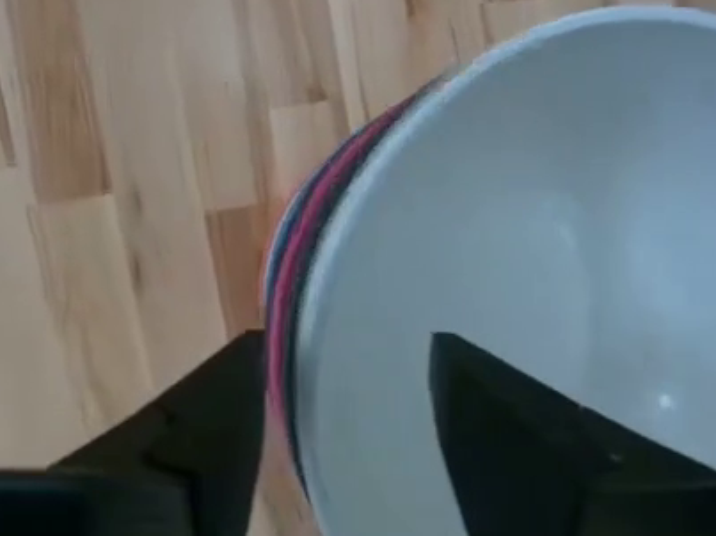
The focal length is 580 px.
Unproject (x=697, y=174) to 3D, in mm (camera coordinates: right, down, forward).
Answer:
(95, -26, 170)

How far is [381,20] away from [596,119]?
0.636 ft

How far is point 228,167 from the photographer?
30.9 cm

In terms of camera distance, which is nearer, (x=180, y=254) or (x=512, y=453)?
(x=512, y=453)

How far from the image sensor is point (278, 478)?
1.075 feet

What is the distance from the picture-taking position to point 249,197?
1.026 ft

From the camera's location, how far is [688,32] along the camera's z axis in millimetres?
132

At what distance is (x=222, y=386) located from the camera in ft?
0.262

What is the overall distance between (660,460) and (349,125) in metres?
0.283

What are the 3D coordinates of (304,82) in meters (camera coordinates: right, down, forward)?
(-0.030, -0.103, 0.317)

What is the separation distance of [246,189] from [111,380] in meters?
0.127

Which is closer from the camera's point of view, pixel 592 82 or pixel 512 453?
pixel 512 453

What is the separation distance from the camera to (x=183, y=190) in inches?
11.92

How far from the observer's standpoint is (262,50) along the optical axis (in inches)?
12.17

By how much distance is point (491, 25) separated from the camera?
0.345 meters

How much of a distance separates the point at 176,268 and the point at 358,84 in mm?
145

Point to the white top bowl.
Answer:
(587, 256)

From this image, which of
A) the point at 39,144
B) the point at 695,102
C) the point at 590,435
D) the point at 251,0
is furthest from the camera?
the point at 251,0
